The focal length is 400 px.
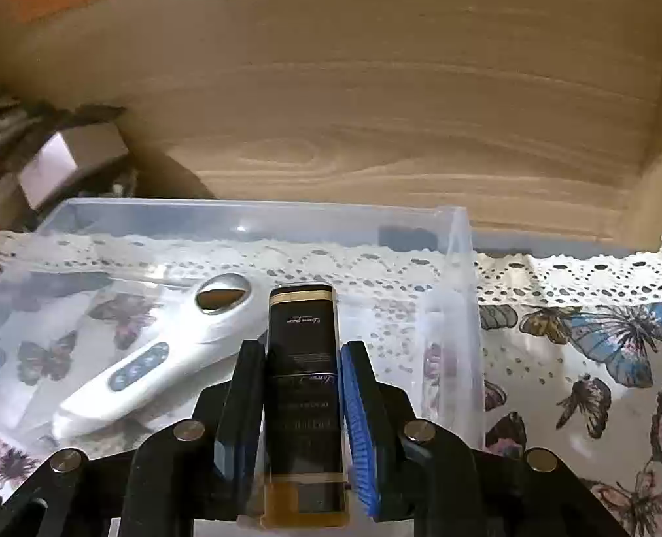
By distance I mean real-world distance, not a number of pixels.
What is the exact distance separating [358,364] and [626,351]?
201 mm

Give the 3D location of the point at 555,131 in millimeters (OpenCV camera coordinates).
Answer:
(164, -97, 249)

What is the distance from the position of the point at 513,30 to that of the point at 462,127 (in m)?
0.081

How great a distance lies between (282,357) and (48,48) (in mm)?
337

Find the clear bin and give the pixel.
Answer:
(452, 281)

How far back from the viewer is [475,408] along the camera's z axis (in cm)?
11.9

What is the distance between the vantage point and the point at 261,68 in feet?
0.836

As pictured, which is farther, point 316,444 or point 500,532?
point 316,444

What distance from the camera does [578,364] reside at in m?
0.202

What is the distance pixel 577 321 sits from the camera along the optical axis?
22.0 centimetres

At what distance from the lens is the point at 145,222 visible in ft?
0.786

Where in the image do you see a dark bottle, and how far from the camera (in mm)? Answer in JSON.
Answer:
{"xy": [305, 400], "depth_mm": 106}

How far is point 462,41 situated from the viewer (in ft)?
0.727

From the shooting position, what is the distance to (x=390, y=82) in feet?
0.823

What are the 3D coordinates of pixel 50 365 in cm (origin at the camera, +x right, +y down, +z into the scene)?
(-18.6, 6.7, 21.8)

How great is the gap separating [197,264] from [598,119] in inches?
12.15

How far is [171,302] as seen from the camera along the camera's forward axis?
0.259 metres

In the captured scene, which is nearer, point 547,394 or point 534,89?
point 547,394

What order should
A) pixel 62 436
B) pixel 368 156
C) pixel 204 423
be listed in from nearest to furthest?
pixel 204 423 → pixel 62 436 → pixel 368 156
